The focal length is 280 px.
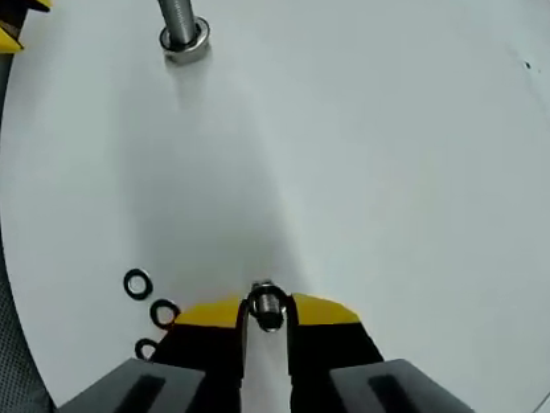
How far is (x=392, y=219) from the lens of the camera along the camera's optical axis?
0.168 m

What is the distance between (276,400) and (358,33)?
0.906 ft

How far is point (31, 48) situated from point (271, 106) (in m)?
0.270

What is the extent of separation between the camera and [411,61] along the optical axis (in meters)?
0.191

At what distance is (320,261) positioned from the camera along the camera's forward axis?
161 millimetres

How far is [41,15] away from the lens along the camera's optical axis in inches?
6.99

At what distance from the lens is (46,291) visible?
0.465 feet

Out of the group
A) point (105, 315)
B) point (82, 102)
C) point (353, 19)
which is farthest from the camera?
point (353, 19)

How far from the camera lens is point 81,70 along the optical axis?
0.556 feet

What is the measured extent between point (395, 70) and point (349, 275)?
15.8cm

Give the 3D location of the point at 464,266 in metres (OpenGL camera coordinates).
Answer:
(0.139, -0.048, -0.167)

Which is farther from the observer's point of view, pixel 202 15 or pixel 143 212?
pixel 202 15

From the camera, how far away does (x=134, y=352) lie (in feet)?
0.468

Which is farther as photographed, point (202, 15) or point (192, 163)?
point (202, 15)

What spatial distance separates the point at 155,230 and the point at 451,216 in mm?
199

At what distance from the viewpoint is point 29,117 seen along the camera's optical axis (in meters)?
0.159

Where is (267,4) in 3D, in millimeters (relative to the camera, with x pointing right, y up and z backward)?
(-3, 169, -191)
